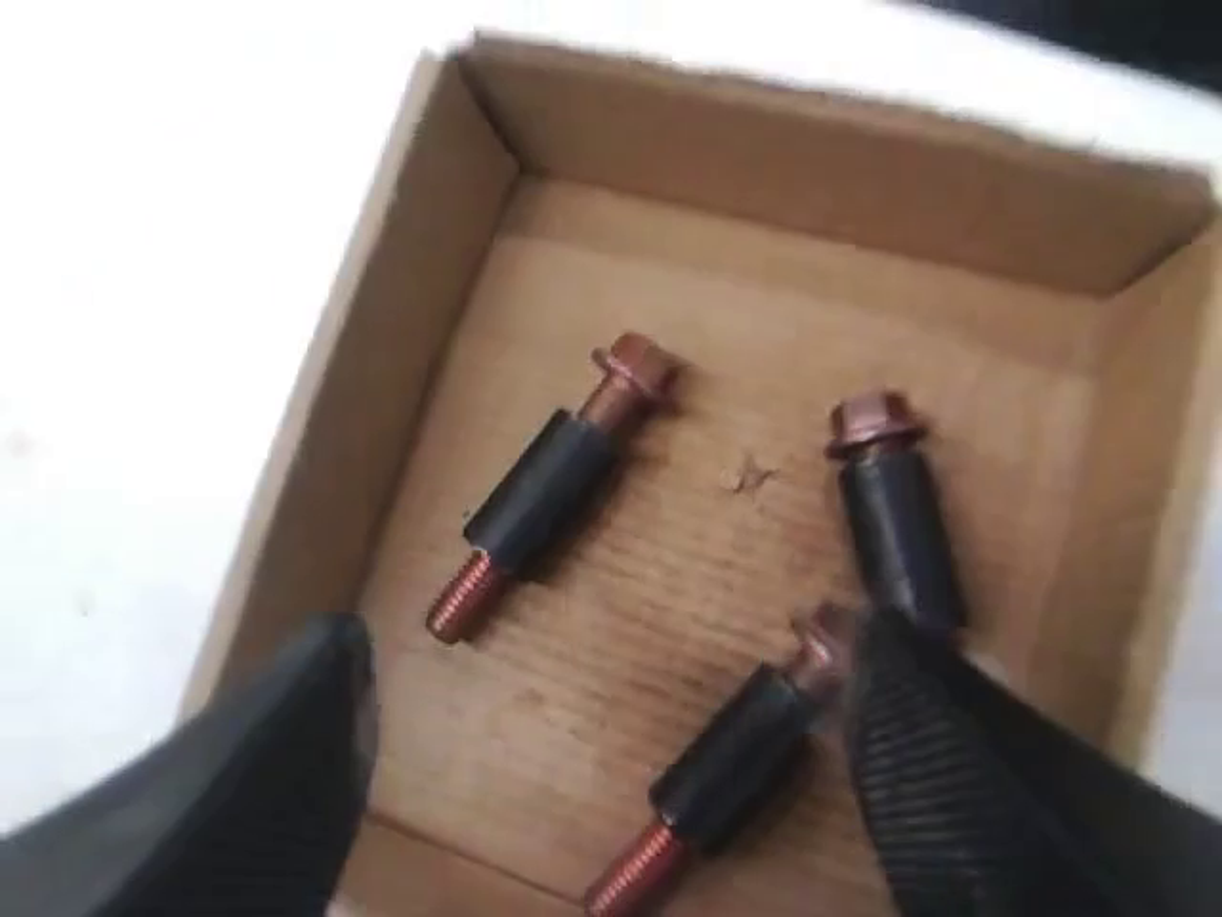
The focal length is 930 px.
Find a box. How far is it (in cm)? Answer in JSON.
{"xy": [816, 247], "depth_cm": 21.8}
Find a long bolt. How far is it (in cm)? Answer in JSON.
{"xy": [638, 371], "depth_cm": 20.8}
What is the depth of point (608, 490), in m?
0.217
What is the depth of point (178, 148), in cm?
25.9
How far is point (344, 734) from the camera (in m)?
0.105
